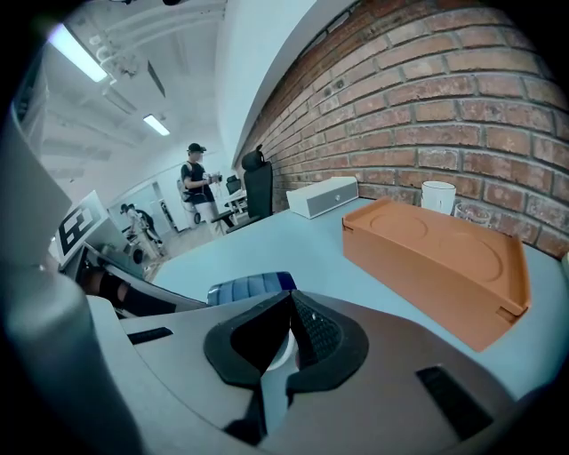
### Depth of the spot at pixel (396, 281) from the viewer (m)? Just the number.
0.133

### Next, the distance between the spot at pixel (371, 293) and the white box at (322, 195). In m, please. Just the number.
0.316

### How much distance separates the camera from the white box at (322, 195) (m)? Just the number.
0.409

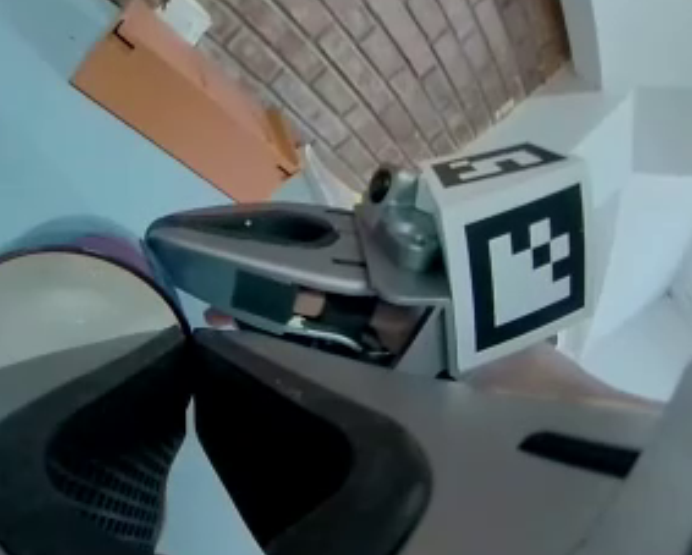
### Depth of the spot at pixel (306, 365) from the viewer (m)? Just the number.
0.100

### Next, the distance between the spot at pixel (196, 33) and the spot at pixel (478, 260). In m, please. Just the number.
0.445

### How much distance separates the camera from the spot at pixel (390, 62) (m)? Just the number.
0.666

